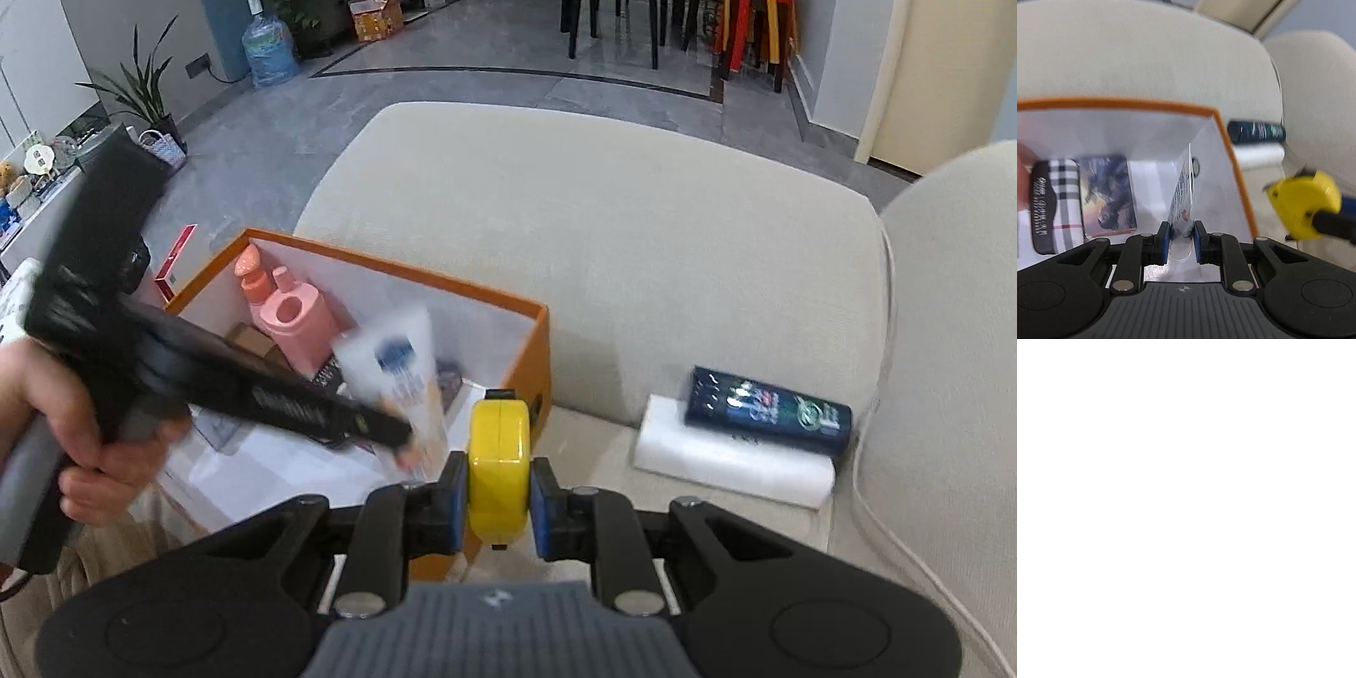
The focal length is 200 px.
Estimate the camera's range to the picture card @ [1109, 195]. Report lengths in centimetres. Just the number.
18.7
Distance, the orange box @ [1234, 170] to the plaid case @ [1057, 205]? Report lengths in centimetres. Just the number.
16.2
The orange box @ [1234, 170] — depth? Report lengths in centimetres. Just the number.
16.2
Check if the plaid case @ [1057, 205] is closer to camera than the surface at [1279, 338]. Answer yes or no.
no
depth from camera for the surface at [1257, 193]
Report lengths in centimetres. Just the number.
33.5
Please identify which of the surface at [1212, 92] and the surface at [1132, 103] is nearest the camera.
surface at [1132, 103]
